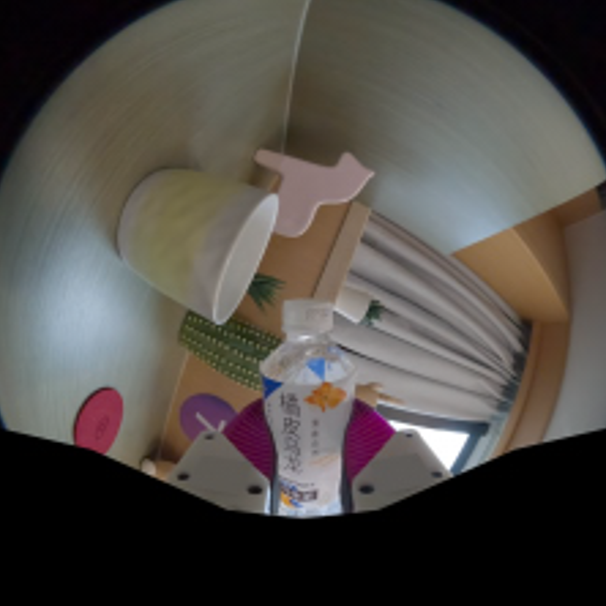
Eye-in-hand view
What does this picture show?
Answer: A gripper with magenta fingers holds a clear bottle in a room with a pale cup, a pink animal-shaped object, a green cactus shape and light curtains.
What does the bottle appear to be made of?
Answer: It appears to be made of clear plastic.
Camera distance of the pale yellow-green cup near (x=195, y=233)?
Answer: 4.3 in.
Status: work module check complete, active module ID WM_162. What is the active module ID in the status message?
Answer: The active module ID is WM_162.
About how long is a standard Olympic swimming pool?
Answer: 50 metres
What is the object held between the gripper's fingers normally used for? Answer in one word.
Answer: Drinking
